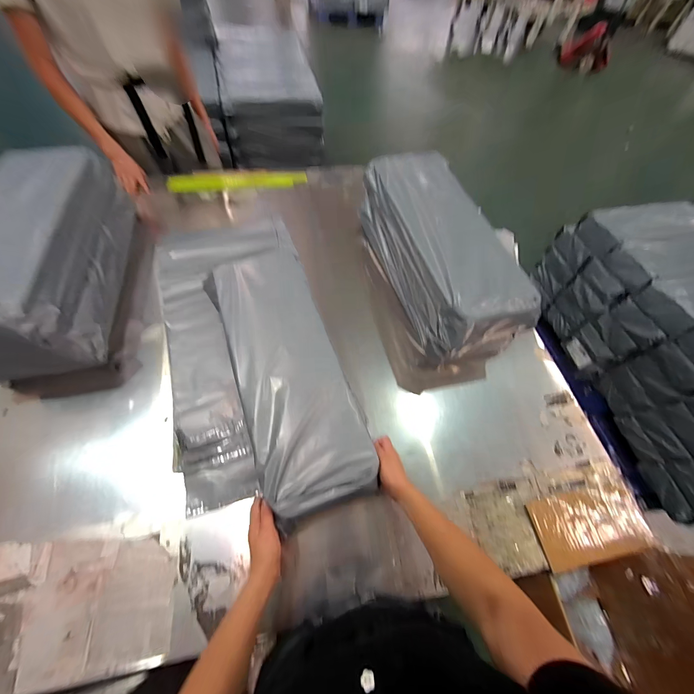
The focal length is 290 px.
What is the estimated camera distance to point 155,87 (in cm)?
109.2

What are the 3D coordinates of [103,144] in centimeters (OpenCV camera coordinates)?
(-88.0, -73.1, 105.4)

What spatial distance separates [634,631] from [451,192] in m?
1.13

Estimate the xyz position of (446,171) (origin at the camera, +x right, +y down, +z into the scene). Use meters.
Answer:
(0.282, -0.499, 0.828)

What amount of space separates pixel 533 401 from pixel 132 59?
168.0 centimetres

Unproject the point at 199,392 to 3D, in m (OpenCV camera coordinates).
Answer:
(-0.341, 0.106, 0.675)

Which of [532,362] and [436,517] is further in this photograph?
[532,362]

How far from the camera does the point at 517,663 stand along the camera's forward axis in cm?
27.0

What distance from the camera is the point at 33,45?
0.91 metres

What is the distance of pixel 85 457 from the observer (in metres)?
0.60

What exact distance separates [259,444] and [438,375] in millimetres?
480

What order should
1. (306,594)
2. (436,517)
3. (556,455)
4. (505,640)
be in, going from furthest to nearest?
(556,455), (306,594), (436,517), (505,640)

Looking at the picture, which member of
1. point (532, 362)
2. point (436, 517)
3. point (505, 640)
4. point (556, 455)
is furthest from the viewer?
point (532, 362)

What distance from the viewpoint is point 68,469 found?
57.6 cm

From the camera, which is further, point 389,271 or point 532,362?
point 389,271

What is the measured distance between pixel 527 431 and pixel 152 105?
65.75 inches

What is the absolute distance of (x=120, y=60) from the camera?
98.7 centimetres

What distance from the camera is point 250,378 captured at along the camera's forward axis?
0.59m

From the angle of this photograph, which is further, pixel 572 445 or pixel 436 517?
pixel 572 445

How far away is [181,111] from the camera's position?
3.850 feet

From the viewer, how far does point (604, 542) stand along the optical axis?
1.938 feet

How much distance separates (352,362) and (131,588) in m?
0.59

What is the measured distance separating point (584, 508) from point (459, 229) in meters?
0.67
